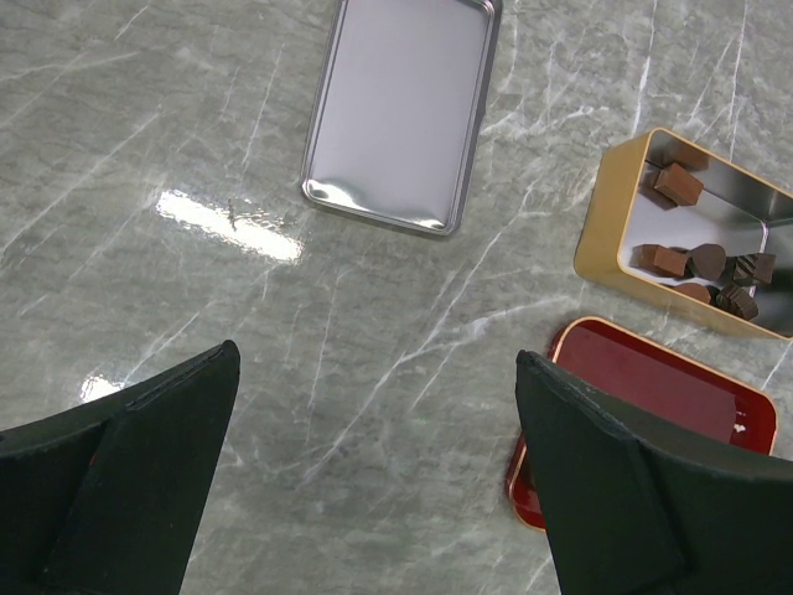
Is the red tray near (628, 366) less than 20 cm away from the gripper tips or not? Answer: no
